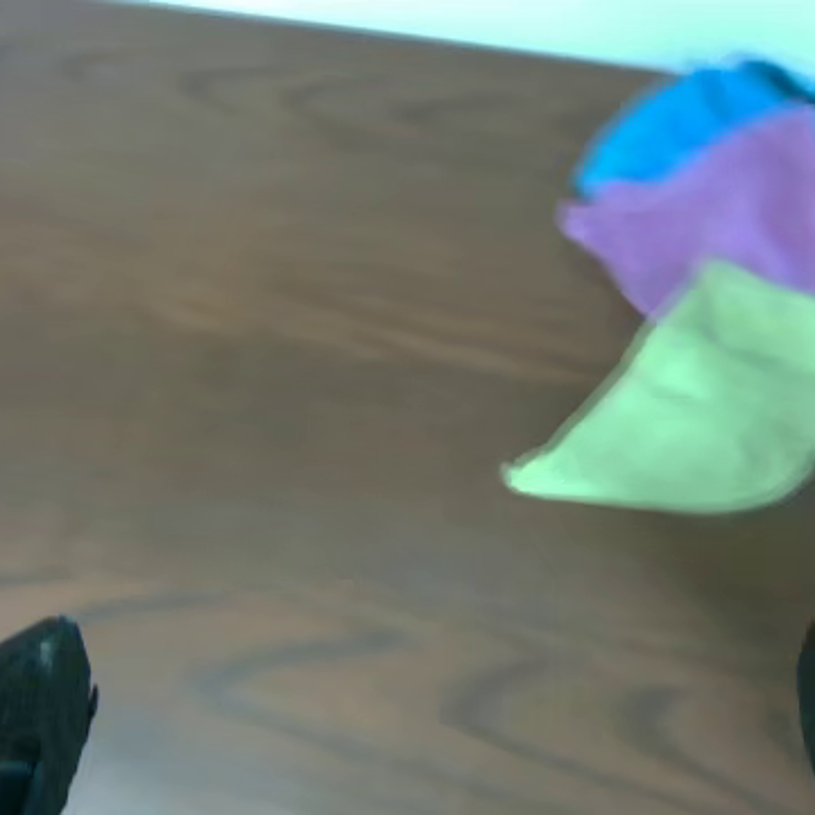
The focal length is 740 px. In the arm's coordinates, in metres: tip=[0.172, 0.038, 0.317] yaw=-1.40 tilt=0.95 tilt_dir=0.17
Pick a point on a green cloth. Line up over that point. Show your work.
Green cloth: at (773, 383)
Spot straight below the gripper: (429, 788)
Offset right in the picture ≈ 0.213 m
Offset up in the picture ≈ 0.227 m
Picture right, in the arm's axes = (cos(yaw), sin(yaw)) = (cos(-1.40), sin(-1.40)) = (0.170, -0.985)
Picture up, in the arm's axes = (-sin(yaw), cos(yaw)) = (0.985, 0.170)
Move = offset right × picture right + offset up × picture up = 0.213 × (0.170, -0.985) + 0.227 × (0.985, 0.170) = (0.260, -0.171) m
Target = tip + move = (0.172, 0.038) + (0.260, -0.171) = (0.432, -0.133) m
Distance to move = √(0.260² + (-0.171)²) = 0.311 m
Lined up to begin with (within 0.02 m)? 0.311 ≥ 0.02, so no
